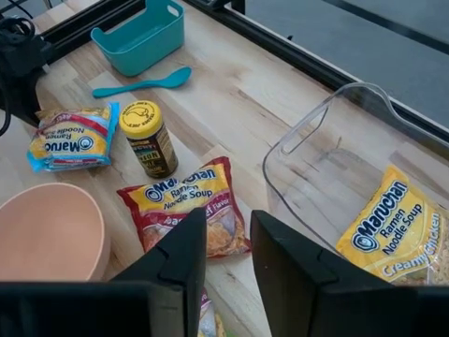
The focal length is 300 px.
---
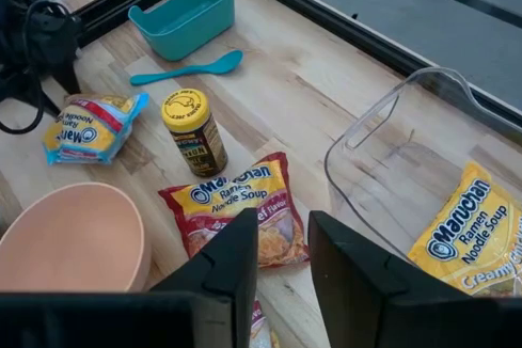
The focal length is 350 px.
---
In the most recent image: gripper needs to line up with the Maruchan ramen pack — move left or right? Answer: right
